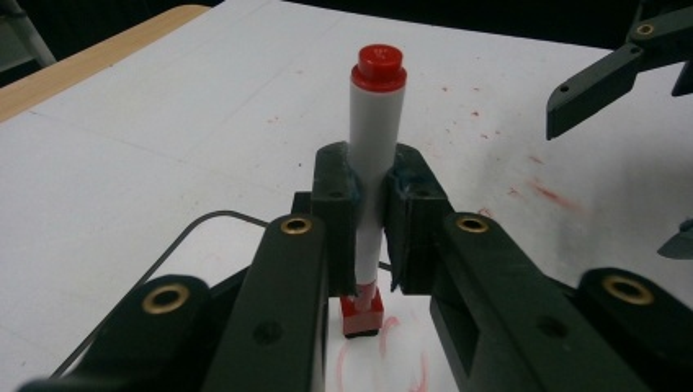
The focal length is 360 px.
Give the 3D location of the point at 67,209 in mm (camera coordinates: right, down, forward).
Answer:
(-162, 8, 205)

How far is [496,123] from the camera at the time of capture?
0.262 meters

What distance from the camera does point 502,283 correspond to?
0.060 metres

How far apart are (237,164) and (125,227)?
0.242 feet

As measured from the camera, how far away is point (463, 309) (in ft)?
0.248

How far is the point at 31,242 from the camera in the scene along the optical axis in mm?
189

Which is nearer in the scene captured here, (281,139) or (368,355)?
(368,355)

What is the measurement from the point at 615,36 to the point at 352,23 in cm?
27.9

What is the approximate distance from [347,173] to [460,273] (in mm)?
40

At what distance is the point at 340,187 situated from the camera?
0.087 meters

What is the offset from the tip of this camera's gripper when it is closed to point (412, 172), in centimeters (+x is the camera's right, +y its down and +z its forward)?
(1.3, -0.2, -1.3)

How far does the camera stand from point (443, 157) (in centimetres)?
23.5

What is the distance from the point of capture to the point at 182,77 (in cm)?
30.9

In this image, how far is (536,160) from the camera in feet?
0.763

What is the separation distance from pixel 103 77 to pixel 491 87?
1.098 ft

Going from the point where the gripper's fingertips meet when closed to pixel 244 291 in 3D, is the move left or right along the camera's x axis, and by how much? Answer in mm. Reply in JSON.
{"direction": "left", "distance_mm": 22}

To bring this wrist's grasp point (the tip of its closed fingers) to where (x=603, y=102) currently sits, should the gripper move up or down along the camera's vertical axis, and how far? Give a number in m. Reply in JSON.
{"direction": "up", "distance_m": 0.036}

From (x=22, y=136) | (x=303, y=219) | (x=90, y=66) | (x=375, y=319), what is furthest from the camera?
(x=90, y=66)

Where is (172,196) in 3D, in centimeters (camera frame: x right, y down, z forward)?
(-10.4, 0.0, 21.1)

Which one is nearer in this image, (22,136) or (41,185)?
(41,185)

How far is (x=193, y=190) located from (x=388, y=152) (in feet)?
0.531

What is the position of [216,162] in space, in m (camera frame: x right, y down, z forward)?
(-0.086, -0.022, 0.233)

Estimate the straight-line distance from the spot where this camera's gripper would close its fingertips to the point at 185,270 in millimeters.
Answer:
114

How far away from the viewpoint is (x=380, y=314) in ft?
0.468

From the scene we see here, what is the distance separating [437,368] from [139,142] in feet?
0.772

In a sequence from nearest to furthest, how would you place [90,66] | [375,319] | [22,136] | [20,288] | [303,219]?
[303,219], [375,319], [20,288], [22,136], [90,66]
